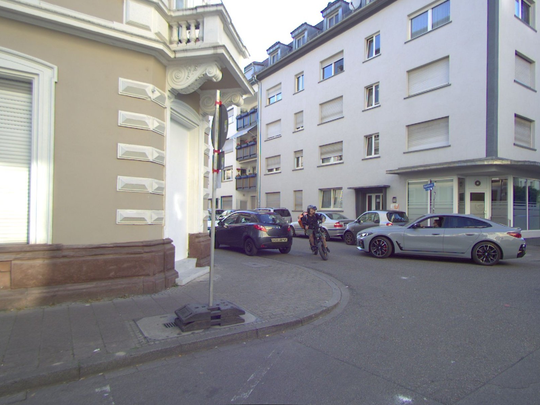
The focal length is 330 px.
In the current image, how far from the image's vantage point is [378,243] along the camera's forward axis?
1069 centimetres

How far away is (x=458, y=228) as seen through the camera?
32.6ft

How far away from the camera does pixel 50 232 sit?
16.6ft

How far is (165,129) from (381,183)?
44.2 ft

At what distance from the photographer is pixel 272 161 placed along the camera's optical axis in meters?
27.0

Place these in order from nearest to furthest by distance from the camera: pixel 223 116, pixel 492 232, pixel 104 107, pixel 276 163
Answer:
pixel 223 116
pixel 104 107
pixel 492 232
pixel 276 163

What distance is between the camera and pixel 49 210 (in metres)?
5.07

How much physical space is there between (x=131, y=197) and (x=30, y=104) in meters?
1.97

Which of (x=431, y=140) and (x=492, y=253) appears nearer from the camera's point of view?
(x=492, y=253)

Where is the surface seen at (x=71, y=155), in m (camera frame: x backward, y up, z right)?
(-5.23, 0.71, -3.16)

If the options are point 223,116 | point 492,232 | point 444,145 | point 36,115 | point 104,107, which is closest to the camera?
point 223,116

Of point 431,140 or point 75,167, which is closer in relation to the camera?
point 75,167

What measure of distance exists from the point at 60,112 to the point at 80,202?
1375 millimetres

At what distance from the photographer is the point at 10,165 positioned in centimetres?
501

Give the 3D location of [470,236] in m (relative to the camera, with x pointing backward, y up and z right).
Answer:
(-9.78, -0.95, 5.83)

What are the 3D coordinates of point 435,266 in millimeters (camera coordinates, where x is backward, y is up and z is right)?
(-8770, -1615, 4348)

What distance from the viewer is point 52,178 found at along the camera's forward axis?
509 centimetres

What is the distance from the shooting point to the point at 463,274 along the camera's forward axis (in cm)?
784

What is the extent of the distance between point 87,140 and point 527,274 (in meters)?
9.74

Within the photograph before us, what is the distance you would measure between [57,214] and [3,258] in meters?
0.89

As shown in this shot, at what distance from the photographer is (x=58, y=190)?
16.8 feet

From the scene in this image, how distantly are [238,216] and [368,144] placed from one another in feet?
39.1

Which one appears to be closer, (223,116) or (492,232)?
(223,116)
